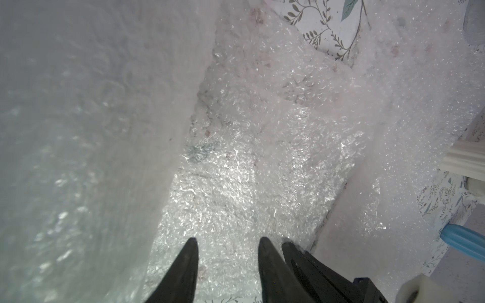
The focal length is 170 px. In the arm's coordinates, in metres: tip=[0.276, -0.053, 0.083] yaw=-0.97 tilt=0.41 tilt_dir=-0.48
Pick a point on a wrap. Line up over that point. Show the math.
Wrap: pixel (249, 170)
Spot straight below the gripper: (203, 185)
Offset right in the image ≈ 0.048 m
Offset up in the image ≈ 0.007 m
Image right, in the arm's axes = (cos(yaw), sin(yaw)) = (cos(-0.97), sin(-0.97)) = (0.565, -0.825)
Image up, in the arm's axes = (-sin(yaw), cos(yaw)) = (0.825, 0.565)
Move = offset right · image right + offset up · image up = 0.048 · (0.565, -0.825) + 0.007 · (0.825, 0.565) = (0.033, -0.036) m
New position = tip + move = (0.276, -0.053) + (0.033, -0.036) = (0.309, -0.089) m
Length of the move = √(0.033² + (-0.036)²) = 0.049 m
Lined up before the move (within 0.02 m)? 0.049 ≥ 0.02, so no
